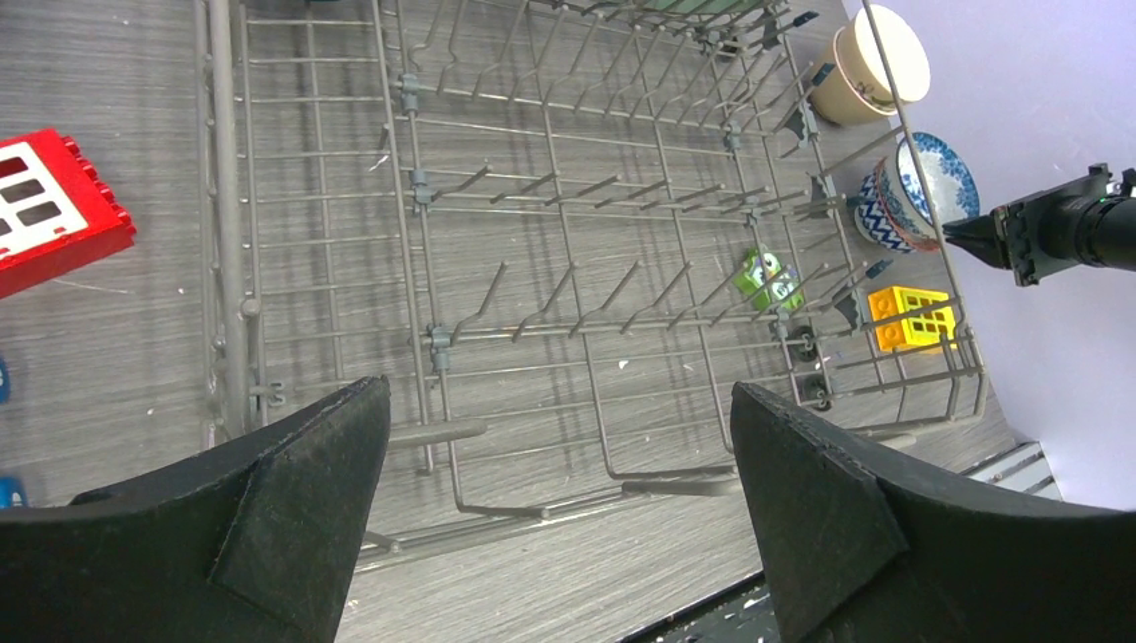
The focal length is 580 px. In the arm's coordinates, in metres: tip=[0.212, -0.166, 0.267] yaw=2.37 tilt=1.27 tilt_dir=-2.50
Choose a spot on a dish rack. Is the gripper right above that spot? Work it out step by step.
Dish rack: at (507, 170)
Going straight down, the gripper lands at: (379, 479)
Gap right in the image ~ 0.071 m
Gap up in the image ~ 0.247 m
Image right, in the arm's axes = (cos(yaw), sin(yaw)) = (cos(2.37), sin(2.37)) = (-0.717, 0.697)
Image up, in the arm's axes = (-sin(yaw), cos(yaw)) = (-0.697, -0.717)
Move = gap right * image right + gap up * image up = 0.071 * (-0.717, 0.697) + 0.247 * (-0.697, -0.717) = (-0.223, -0.128) m
Goal = tip + move = (0.212, -0.166) + (-0.223, -0.128) = (-0.011, -0.294) m
Distance to move = sqrt((-0.223)**2 + (-0.128)**2) = 0.257 m
Lined up (within 0.02 m)? 0.257 >= 0.02, so no
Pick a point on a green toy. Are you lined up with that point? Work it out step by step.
Green toy: at (750, 277)
Going straight down, the gripper lands at: (379, 479)
Gap right in the image ~ 0.311 m
Gap up in the image ~ 0.197 m
Image right, in the arm's axes = (cos(yaw), sin(yaw)) = (cos(2.37), sin(2.37)) = (-0.717, 0.697)
Image up, in the arm's axes = (-sin(yaw), cos(yaw)) = (-0.697, -0.717)
Move = gap right * image right + gap up * image up = 0.311 * (-0.717, 0.697) + 0.197 * (-0.697, -0.717) = (-0.360, 0.076) m
Goal = tip + move = (0.212, -0.166) + (-0.360, 0.076) = (-0.148, -0.090) m
Distance to move = sqrt((-0.360)**2 + 0.076**2) = 0.368 m
Lined up (within 0.02 m)? 0.368 >= 0.02, so no
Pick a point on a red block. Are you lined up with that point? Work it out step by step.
Red block: at (64, 224)
Going straight down, the gripper lands at: (379, 479)
Gap right in the image ~ -0.181 m
Gap up in the image ~ 0.118 m
Image right, in the arm's axes = (cos(yaw), sin(yaw)) = (cos(2.37), sin(2.37)) = (-0.717, 0.697)
Image up, in the arm's axes = (-sin(yaw), cos(yaw)) = (-0.697, -0.717)
Move = gap right * image right + gap up * image up = -0.181 * (-0.717, 0.697) + 0.118 * (-0.697, -0.717) = (0.048, -0.211) m
Goal = tip + move = (0.212, -0.166) + (0.048, -0.211) = (0.260, -0.377) m
Distance to move = sqrt(0.048**2 + (-0.211)**2) = 0.216 m
Lined up (within 0.02 m)? 0.216 >= 0.02, so no
